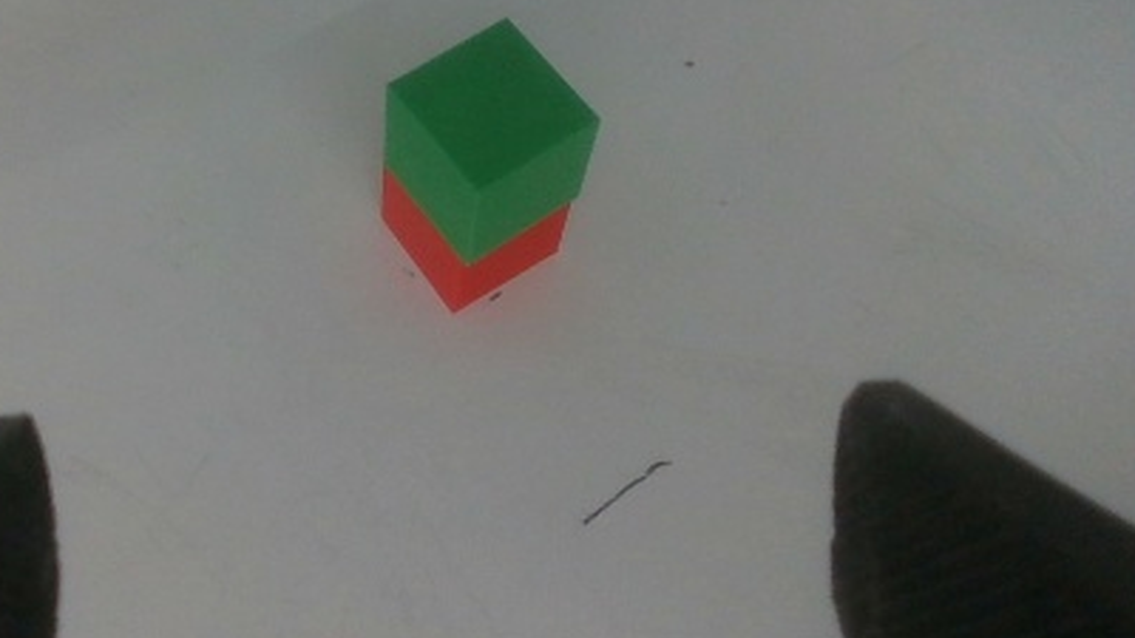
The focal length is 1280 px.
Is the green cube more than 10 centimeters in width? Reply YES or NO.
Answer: NO.
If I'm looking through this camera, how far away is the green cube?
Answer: Roughly 40.4 centimeters.
